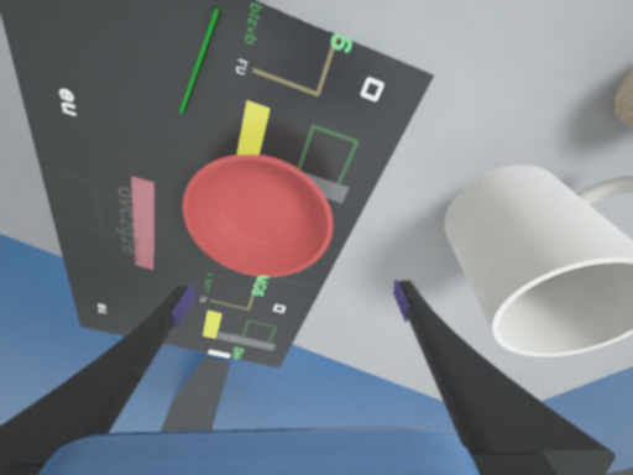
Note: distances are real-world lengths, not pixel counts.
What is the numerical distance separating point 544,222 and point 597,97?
84 millimetres

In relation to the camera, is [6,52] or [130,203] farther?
[130,203]

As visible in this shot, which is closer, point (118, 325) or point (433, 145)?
point (433, 145)

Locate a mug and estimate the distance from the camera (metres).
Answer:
(537, 243), 0.149 metres

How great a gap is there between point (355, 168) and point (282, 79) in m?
0.070

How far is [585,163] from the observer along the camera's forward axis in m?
0.197

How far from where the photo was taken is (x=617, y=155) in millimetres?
192

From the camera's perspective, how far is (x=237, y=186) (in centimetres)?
21.0

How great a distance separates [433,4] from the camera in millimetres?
149

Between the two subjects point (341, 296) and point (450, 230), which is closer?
point (450, 230)

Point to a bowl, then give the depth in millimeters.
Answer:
(257, 215), 225 millimeters

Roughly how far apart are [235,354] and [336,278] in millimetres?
170

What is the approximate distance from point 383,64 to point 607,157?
0.514 feet

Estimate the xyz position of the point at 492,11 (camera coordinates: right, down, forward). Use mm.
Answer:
(86, -111, 150)

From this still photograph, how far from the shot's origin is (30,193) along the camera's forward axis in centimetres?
22.7

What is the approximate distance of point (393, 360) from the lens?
0.352 m

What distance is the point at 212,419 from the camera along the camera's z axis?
1.756 meters

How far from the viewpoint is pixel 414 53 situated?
16.2 centimetres

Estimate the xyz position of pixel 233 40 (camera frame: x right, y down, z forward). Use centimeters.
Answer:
(-4.4, -10.3, 16.0)
